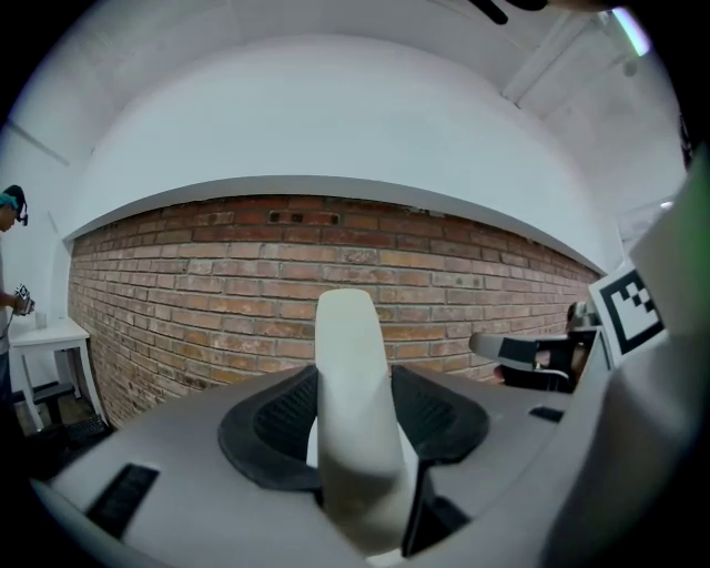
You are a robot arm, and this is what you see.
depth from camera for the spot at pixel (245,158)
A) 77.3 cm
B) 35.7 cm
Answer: B
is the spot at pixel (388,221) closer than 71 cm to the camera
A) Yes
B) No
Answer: A
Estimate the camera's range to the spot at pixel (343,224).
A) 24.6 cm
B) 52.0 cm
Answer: B
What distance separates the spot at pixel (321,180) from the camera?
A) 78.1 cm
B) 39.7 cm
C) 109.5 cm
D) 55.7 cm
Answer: B
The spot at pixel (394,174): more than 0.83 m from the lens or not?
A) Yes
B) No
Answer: B
